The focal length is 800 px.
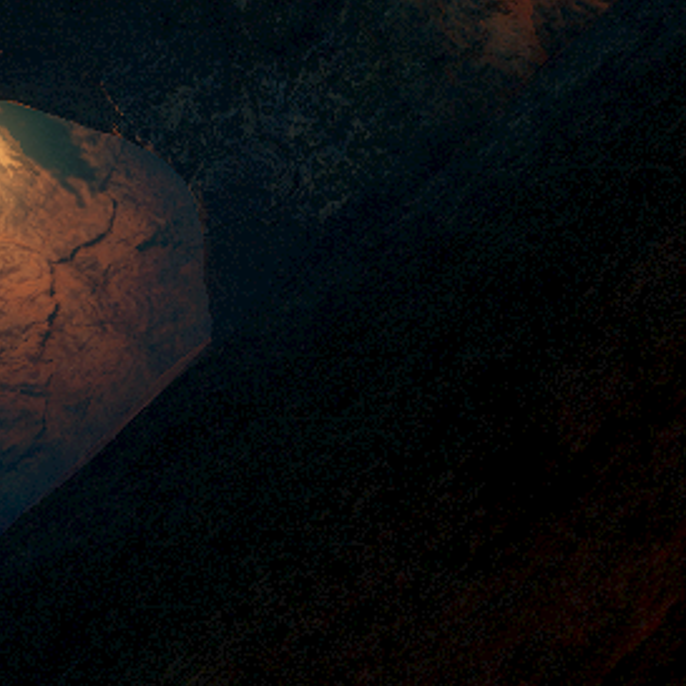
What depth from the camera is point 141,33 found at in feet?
21.6

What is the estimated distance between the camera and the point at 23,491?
443 inches

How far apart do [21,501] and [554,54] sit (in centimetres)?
944

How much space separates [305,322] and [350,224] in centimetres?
140

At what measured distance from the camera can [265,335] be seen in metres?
4.30

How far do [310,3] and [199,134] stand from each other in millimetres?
2241

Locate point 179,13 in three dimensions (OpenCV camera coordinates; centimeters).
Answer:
(-120, -241, 565)

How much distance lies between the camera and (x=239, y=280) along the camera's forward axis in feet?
23.5

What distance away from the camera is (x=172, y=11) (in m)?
5.65

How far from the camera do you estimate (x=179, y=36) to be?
6.42m

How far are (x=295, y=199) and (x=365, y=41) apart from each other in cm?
180

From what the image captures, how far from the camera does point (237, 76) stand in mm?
6414

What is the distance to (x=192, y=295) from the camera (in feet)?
42.8

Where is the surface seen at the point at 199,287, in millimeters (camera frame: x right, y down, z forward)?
(-2384, -959, 13120)

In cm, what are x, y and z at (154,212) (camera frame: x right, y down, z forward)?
(-316, -222, 1315)

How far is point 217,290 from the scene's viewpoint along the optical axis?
735 centimetres

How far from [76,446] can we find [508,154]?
9.09 metres

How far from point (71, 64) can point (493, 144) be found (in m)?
4.67
